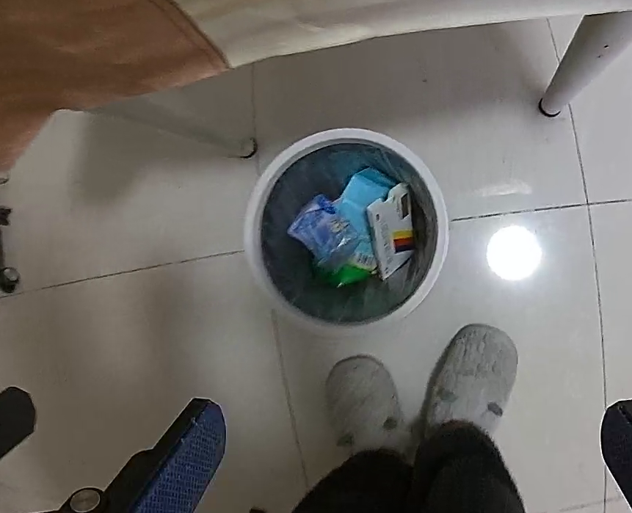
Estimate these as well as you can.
- point (521, 73) distance from viewpoint (meters): 0.694
- closer: point (237, 270) or point (63, 409): point (237, 270)
- closer one (point (310, 380), point (100, 351)): point (310, 380)
- point (150, 136) z-depth (meters): 0.889
- point (121, 393) z distance from camera (meters): 0.907
- est. distance point (63, 409) to point (310, 380) (meters): 0.670
- Euclidean distance point (121, 393) to point (521, 73) (meters): 1.029
- d(point (150, 136), point (100, 351)) (meters): 0.471
